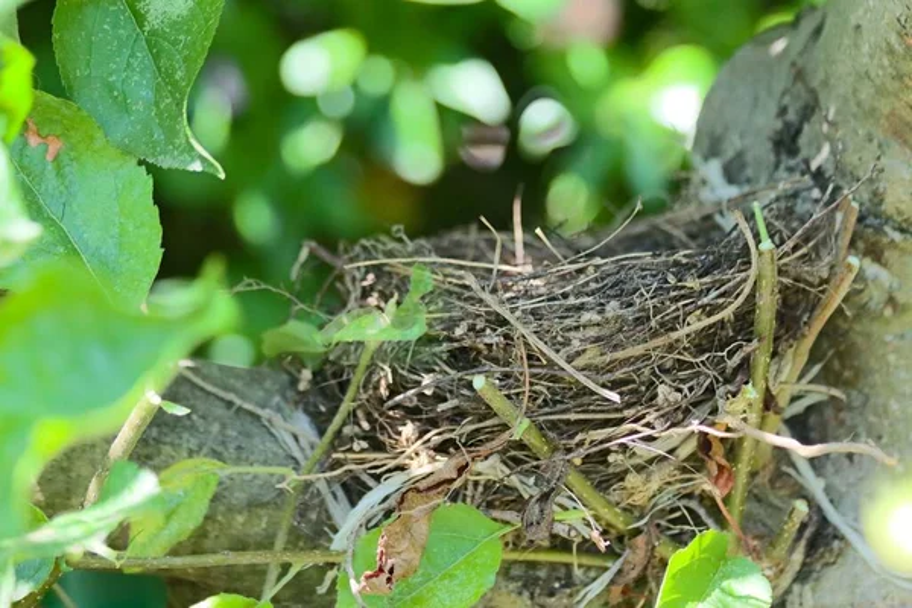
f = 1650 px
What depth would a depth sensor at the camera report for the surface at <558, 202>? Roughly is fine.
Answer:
67 cm.
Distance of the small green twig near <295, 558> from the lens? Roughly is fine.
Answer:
42 cm.
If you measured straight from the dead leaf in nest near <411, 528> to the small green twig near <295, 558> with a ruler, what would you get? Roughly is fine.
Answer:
3 cm.
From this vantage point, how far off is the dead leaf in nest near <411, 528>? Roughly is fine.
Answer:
41 cm.
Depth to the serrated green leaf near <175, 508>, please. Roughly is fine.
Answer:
41 cm.
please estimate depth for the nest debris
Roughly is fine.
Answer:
45 cm.
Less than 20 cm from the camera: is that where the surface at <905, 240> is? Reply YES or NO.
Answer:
NO.
